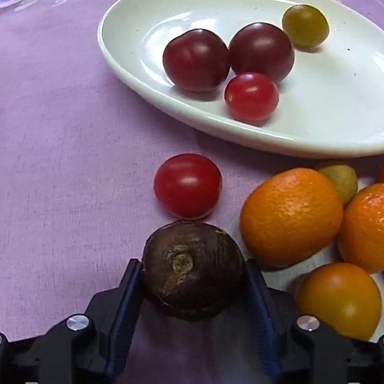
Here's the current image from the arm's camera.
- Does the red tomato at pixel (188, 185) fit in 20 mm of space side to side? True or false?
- false
